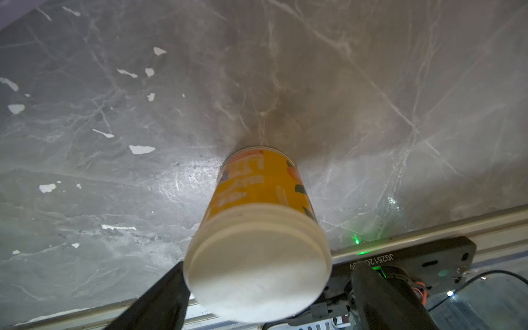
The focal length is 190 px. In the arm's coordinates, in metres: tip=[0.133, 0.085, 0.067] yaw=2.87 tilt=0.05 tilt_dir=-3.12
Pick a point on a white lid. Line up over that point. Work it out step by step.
White lid: pixel (257, 266)
Going straight down, the gripper lands at: (269, 271)
Gap right in the image: about -0.006 m
Gap up in the image: about 0.018 m
Image right, in the arm's axes = (cos(yaw), sin(yaw)) = (cos(2.87), sin(2.87)) = (-0.963, 0.268)
Image up, in the arm's axes = (-sin(yaw), cos(yaw)) = (-0.268, -0.963)
Move = gap right * image right + gap up * image up = -0.006 * (-0.963, 0.268) + 0.018 * (-0.268, -0.963) = (0.001, -0.019) m
New position = tip + move = (0.133, 0.085) + (0.001, -0.019) = (0.134, 0.066) m
Length of the move = sqrt(0.001^2 + (-0.019)^2) = 0.019 m
Lined up before moving (within 0.02 m)? 0.019 < 0.02, so yes
